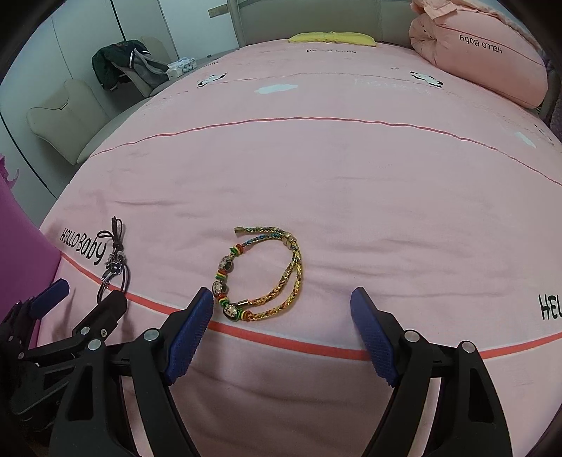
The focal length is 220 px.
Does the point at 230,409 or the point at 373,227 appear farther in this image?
the point at 373,227

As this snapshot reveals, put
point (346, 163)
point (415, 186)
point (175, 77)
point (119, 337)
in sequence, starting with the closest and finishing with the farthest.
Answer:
point (119, 337) → point (415, 186) → point (346, 163) → point (175, 77)

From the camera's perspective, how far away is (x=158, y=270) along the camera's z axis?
0.457ft

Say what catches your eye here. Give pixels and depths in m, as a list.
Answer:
- pink bedsheet [351, 182]: 0.159 m

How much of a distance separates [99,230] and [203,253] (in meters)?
0.16

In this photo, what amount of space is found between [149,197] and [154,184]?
0.070ft

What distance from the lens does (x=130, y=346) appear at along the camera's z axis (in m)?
0.06

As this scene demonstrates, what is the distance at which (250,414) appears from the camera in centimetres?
8.3

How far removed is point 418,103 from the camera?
24.0 cm

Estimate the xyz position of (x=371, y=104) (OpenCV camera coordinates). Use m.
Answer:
(0.125, -0.189, 0.240)

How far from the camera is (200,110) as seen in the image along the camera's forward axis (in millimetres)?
313

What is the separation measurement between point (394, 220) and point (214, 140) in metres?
0.22

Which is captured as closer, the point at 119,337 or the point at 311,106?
the point at 119,337

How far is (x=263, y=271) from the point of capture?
129mm

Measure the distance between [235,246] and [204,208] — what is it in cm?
5.5

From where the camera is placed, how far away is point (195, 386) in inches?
3.67

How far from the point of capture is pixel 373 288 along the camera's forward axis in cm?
11.3

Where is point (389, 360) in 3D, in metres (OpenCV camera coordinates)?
(0.039, 0.044, 0.063)
